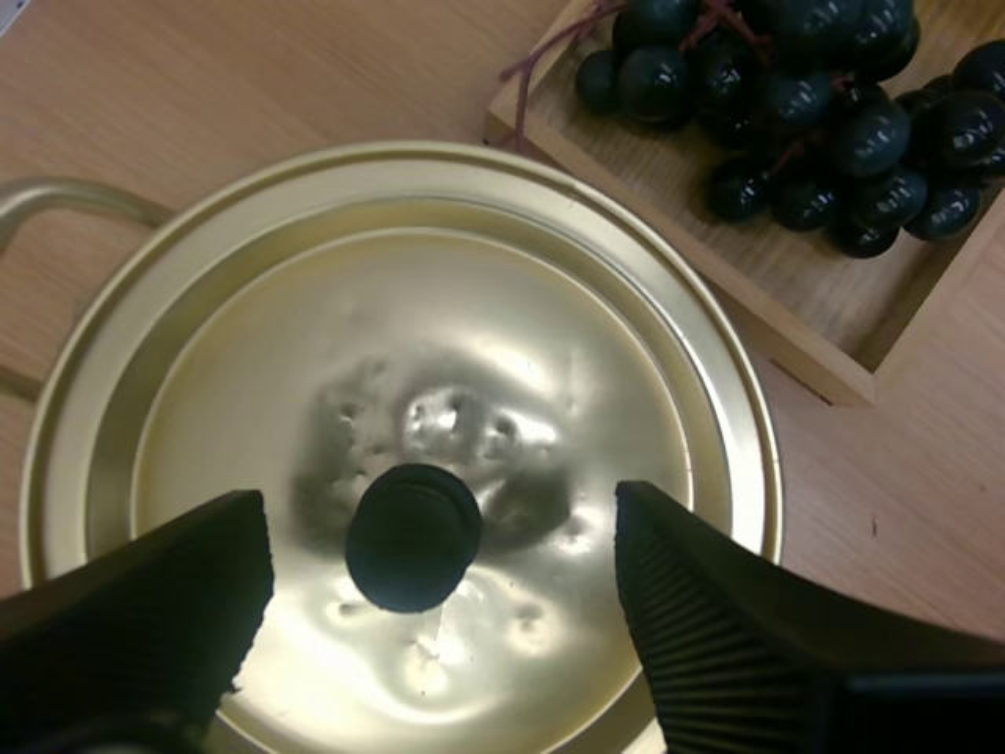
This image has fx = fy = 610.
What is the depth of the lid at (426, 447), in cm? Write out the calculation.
Real size ≈ 16.4 cm
Edge pixels: (30, 447), (776, 447)
Size in pixels = 776 - 30 = 746 px
Depth = focal length · real size / size in pixels = 610 · 16.4 / 746 = 13.4 cm
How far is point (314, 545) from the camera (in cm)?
13.7
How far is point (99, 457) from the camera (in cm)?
13.0
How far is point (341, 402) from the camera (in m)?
0.14
